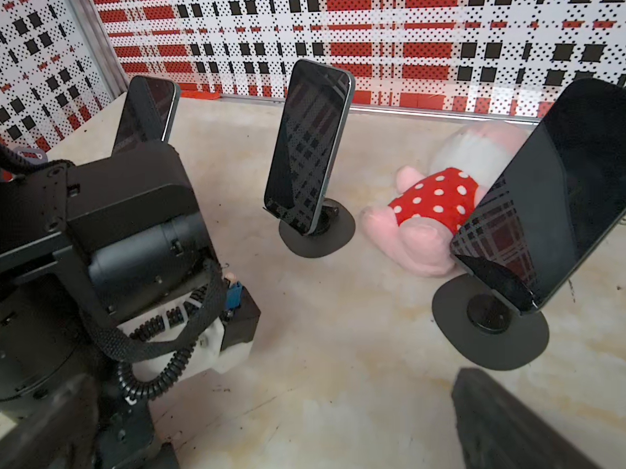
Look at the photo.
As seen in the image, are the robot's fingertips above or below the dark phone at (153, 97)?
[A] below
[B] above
A
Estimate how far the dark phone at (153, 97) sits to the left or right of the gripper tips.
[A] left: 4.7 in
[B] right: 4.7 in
A
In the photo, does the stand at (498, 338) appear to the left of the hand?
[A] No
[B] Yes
A
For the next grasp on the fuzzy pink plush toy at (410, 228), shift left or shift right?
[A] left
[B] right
B
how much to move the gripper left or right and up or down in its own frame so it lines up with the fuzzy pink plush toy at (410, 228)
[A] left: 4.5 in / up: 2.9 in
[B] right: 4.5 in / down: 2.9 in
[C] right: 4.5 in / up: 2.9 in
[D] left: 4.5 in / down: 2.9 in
B
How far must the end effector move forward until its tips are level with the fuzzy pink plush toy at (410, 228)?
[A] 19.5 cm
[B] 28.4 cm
A
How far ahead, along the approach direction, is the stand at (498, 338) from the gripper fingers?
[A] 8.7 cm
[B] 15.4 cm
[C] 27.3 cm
B
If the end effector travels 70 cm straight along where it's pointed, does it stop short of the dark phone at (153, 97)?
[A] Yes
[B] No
B
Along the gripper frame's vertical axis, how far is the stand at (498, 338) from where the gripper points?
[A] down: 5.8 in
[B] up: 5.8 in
A
